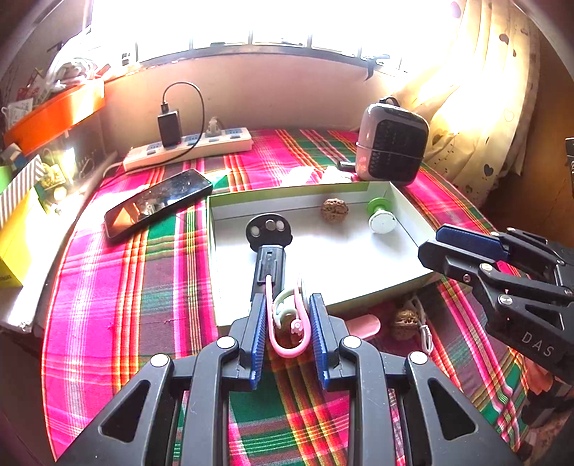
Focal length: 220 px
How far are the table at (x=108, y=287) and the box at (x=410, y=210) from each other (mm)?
370 mm.
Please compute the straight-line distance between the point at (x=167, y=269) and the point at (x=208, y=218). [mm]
69 mm.
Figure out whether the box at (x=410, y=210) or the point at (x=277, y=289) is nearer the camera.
The point at (x=277, y=289).
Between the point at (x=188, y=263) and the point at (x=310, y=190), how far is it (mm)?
161 mm.
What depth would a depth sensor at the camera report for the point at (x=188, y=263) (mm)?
210 mm.
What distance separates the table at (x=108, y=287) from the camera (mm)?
177 mm.
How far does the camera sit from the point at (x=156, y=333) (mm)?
156 mm.
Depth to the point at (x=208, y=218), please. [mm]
203 mm.
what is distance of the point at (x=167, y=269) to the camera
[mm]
202 mm.
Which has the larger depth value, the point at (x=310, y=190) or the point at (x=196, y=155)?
The point at (x=196, y=155).
